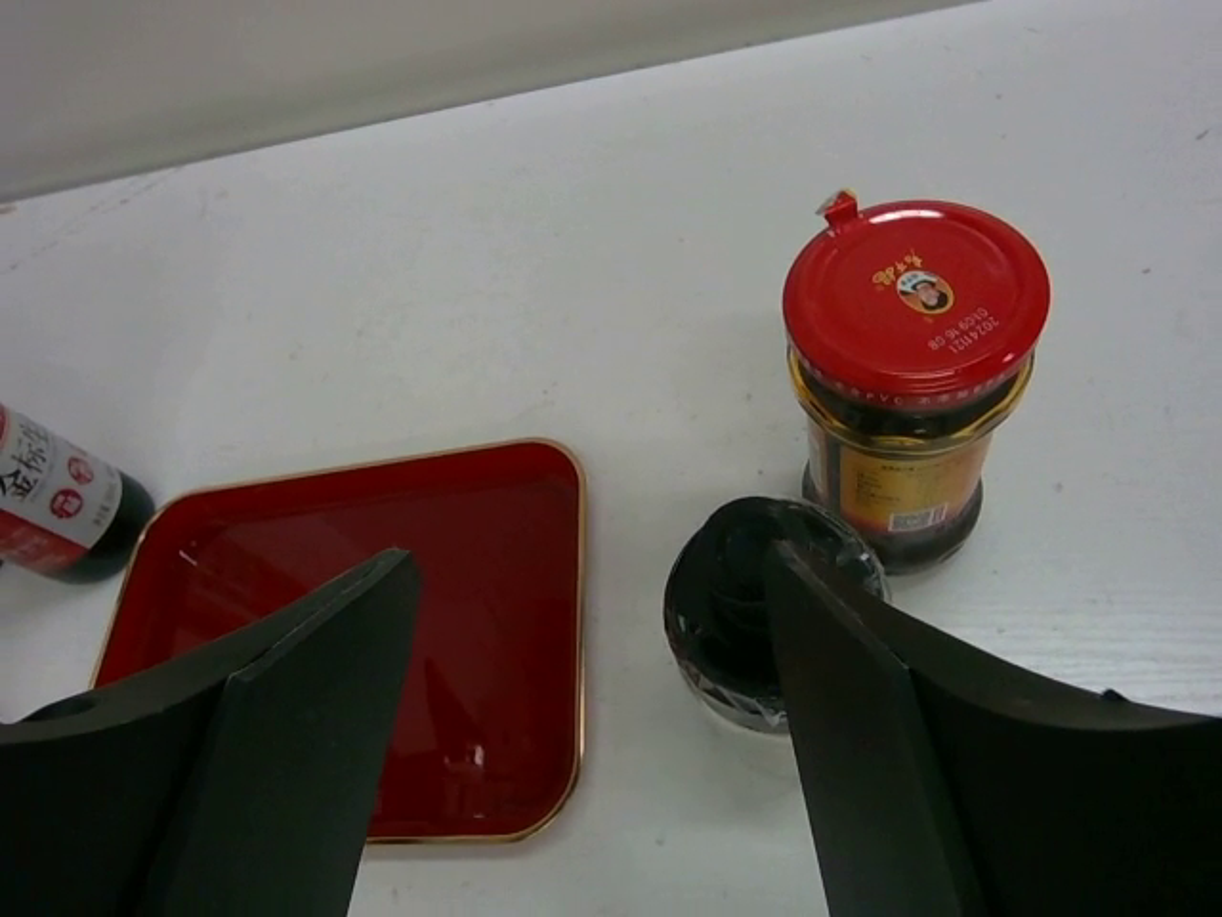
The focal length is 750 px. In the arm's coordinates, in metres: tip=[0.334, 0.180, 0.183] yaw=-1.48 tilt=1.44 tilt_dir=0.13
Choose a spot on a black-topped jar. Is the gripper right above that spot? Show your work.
Black-topped jar: at (715, 612)
Going straight down, the gripper lands at: (721, 739)
Offset right in the image ≈ 0.018 m
Offset up in the image ≈ 0.004 m
Image right, in the arm's axes = (cos(yaw), sin(yaw)) = (cos(-1.48), sin(-1.48)) = (0.091, -0.996)
Image up, in the arm's axes = (-sin(yaw), cos(yaw)) = (0.996, 0.091)
Move = offset right · image right + offset up · image up = 0.018 · (0.091, -0.996) + 0.004 · (0.996, 0.091) = (0.006, -0.018) m
Goal = tip + move = (0.334, 0.180) + (0.006, -0.018) = (0.340, 0.162) m
Distance to move = √(0.006² + (-0.018)²) = 0.019 m
Lined up (within 0.02 m)? 0.019 < 0.02, so yes
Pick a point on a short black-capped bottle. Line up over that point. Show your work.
Short black-capped bottle: at (73, 514)
Going straight down, the gripper lands at: (721, 739)
Offset right in the image ≈ -0.302 m
Offset up in the image ≈ 0.114 m
Image right, in the arm's axes = (cos(yaw), sin(yaw)) = (cos(-1.48), sin(-1.48)) = (0.091, -0.996)
Image up, in the arm's axes = (-sin(yaw), cos(yaw)) = (0.996, 0.091)
Move = offset right · image right + offset up · image up = -0.302 · (0.091, -0.996) + 0.114 · (0.996, 0.091) = (0.086, 0.311) m
Goal = tip + move = (0.334, 0.180) + (0.086, 0.311) = (0.420, 0.491) m
Distance to move = √(0.086² + 0.311²) = 0.323 m
Lined up to begin with (within 0.02 m)? 0.323 ≥ 0.02, so no
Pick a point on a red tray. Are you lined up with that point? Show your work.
Red tray: at (485, 746)
Going straight down, the gripper lands at: (721, 739)
Offset right in the image ≈ -0.094 m
Offset up in the image ≈ 0.004 m
Image right, in the arm's axes = (cos(yaw), sin(yaw)) = (cos(-1.48), sin(-1.48)) = (0.091, -0.996)
Image up, in the arm's axes = (-sin(yaw), cos(yaw)) = (0.996, 0.091)
Move = offset right · image right + offset up · image up = -0.094 · (0.091, -0.996) + 0.004 · (0.996, 0.091) = (-0.005, 0.094) m
Goal = tip + move = (0.334, 0.180) + (-0.005, 0.094) = (0.329, 0.274) m
Distance to move = √((-0.005)² + 0.094²) = 0.094 m
Lined up (within 0.02 m)? 0.094 ≥ 0.02, so no
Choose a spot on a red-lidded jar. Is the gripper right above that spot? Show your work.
Red-lidded jar: at (913, 297)
Going straight down, the gripper lands at: (721, 739)
Offset right in the image ≈ 0.079 m
Offset up in the image ≈ 0.076 m
Image right, in the arm's axes = (cos(yaw), sin(yaw)) = (cos(-1.48), sin(-1.48)) = (0.091, -0.996)
Image up, in the arm's axes = (-sin(yaw), cos(yaw)) = (0.996, 0.091)
Move = offset right · image right + offset up · image up = 0.079 · (0.091, -0.996) + 0.076 · (0.996, 0.091) = (0.083, -0.072) m
Goal = tip + move = (0.334, 0.180) + (0.083, -0.072) = (0.417, 0.108) m
Distance to move = √(0.083² + (-0.072)²) = 0.110 m
Lined up (within 0.02 m)? 0.110 ≥ 0.02, so no
